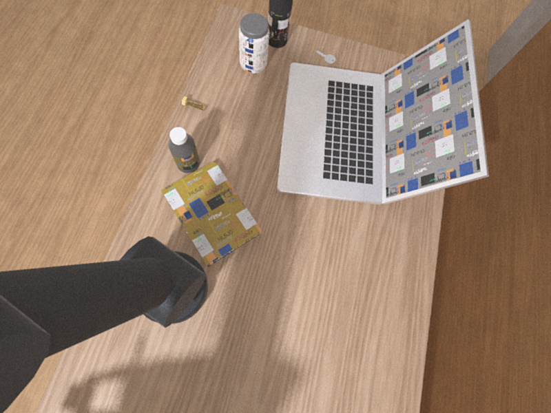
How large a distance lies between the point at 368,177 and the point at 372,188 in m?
0.027

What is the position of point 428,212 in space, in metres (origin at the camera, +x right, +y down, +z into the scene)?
(0.337, 0.013, 0.758)

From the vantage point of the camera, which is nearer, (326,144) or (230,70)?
(326,144)

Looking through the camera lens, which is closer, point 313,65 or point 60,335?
point 60,335

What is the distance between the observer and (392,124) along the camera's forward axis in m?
0.780

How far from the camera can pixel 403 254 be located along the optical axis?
72.2 cm

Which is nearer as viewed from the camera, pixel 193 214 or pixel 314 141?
pixel 193 214

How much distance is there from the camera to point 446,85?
69.1 cm

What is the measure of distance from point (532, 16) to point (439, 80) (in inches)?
56.69

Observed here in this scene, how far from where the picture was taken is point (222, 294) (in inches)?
26.24

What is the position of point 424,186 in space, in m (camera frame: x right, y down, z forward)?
(0.290, -0.040, 0.669)

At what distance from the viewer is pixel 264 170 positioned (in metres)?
0.761

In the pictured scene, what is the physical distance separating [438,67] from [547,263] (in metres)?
0.431

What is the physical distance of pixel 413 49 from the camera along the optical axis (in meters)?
1.940

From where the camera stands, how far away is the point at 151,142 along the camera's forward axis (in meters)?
1.627

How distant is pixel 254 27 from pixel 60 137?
1288 millimetres

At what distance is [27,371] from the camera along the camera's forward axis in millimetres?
226
